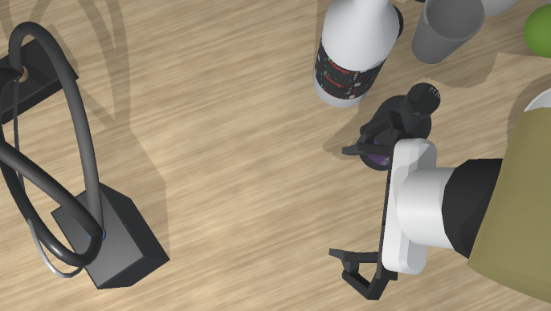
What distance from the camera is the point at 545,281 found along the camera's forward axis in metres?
0.339

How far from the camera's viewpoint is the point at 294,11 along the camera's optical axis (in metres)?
0.833

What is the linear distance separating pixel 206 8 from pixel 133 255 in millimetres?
363

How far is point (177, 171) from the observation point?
0.793 m

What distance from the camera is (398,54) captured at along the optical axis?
0.823 metres

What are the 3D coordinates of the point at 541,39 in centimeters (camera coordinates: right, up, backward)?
(33.1, 14.4, -77.6)

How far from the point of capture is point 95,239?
0.602m

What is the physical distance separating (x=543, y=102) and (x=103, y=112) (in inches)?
21.88

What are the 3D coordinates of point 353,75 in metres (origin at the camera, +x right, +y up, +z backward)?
(0.084, 0.086, -0.677)

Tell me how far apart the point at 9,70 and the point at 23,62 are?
0.141 feet

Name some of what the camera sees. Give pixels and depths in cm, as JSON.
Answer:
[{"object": "cup", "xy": [449, 20], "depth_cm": 79.0}, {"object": "bottle", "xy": [357, 35], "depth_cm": 60.0}]

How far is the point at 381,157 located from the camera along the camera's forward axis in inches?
28.39

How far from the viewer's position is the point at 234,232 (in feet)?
2.557

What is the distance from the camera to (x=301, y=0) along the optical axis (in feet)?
2.743

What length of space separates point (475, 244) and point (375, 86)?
1.466 feet
